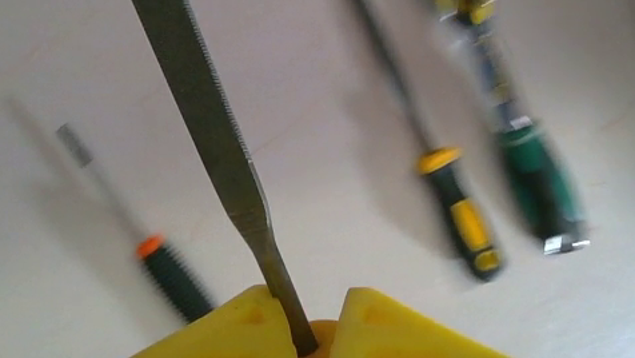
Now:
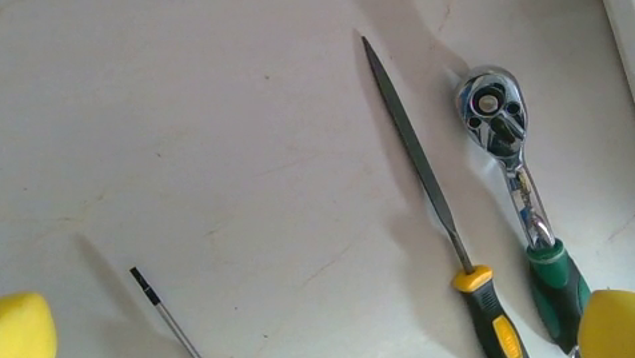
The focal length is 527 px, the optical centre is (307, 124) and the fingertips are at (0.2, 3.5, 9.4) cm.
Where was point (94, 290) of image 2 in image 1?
[24, 149]
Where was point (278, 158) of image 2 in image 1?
[218, 23]
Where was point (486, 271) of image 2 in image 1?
[448, 152]
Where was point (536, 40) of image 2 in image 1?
out of view
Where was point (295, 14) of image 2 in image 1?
out of view
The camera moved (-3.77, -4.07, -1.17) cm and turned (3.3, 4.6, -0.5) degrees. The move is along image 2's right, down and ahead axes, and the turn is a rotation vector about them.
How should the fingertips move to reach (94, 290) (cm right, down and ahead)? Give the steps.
Match in image 1: (24, 149)
Lens distortion: small
Without the rotation = (24, 149) rotated by (-3.3, -4.6, 0.5) degrees = (-35, 179)
Disparity in x = -35 - 94 = -129 px
Pixels from centre = -35 - 307 = -342 px
Depth = (focal length × move right - pixels from centre × move ahead) / disparity = (527 × (-3.77) - (-342) × (-1.17)) / (-129) = (-1986.79 - 400.14) / (-129) = -2386.93 / (-129) = 18.5 cm
Right of the camera = (x - centre x) × depth / focal length = (94 - 307) × 18.5 / 527 = -7.5 cm
Down from the camera = (y - centre y) × depth / focal length = (290 - 124) × 18.5 / 527 = 5.8 cm
Offset = (right, down, depth) - fingertips = (-7.5, 5.8, 18.5) - (0.2, 3.5, 9.4) = (-7.7, 2.3, 9.1) cm
Between the fingers? no
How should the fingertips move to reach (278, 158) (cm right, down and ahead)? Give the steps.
Match in image 1: (218, 23)
Lens distortion: small
Without the rotation = (218, 23) rotated by (-3.3, -4.6, 0.5) degrees = (176, 52)
Disparity in y = 52 - 158 = -106 px
Pixels from centre = 52 - 124 = -72 px
Depth = (focal length × move down - pixels from centre × move ahead) / disparity = (527 × (-4.07) - (-72) × (-1.17)) / (-106) = (-2144.89 - 84.24) / (-106) = -2229.13 / (-106) = 21.0 cm
Right of the camera = (x - centre x) × depth / focal length = (278 - 307) × 21.0 / 527 = -1.2 cm
Down from the camera = (y - centre y) × depth / focal length = (158 - 124) × 21.0 / 527 = 1.4 cm
Offset = (right, down, depth) - fingertips = (-1.2, 1.4, 21.0) - (0.2, 3.5, 9.4) = (-1.4, -2.1, 11.6) cm
Between the fingers? no
